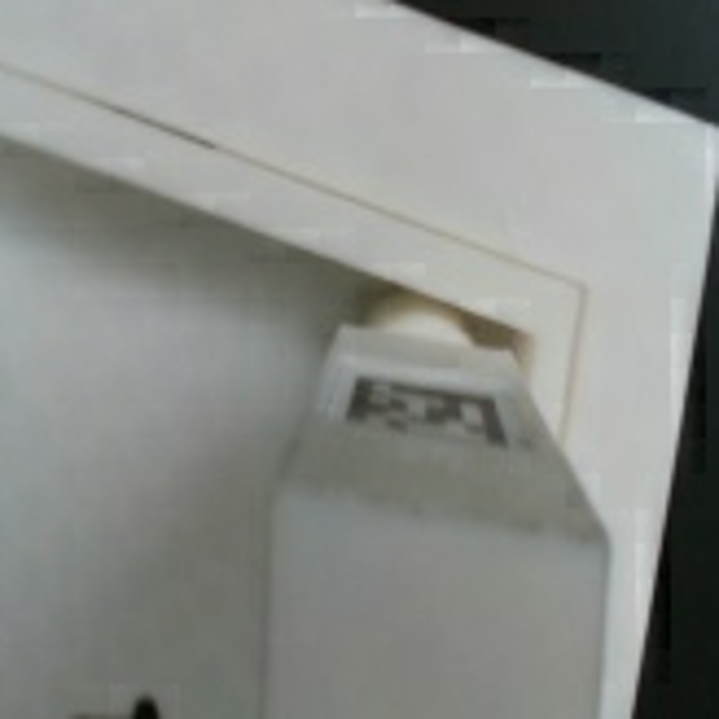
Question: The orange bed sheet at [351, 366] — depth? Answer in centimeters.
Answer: The camera can't see the orange bed sheet from here.

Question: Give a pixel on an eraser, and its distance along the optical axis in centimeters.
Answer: No eraser in view, so I can't say.

